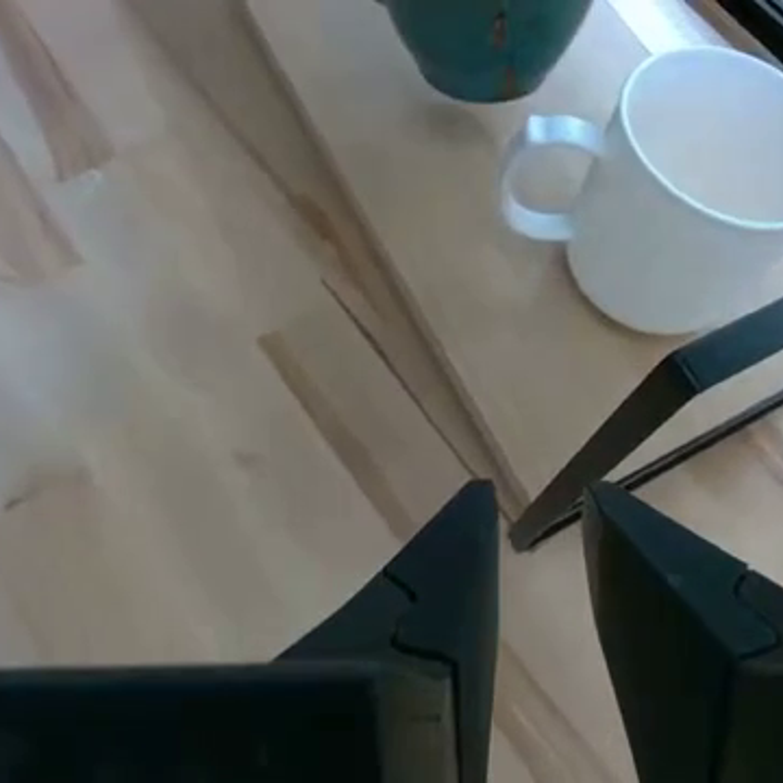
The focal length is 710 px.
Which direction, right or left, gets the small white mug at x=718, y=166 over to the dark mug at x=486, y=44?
left
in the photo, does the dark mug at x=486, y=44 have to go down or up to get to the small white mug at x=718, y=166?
down
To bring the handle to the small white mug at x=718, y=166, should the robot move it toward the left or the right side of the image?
right
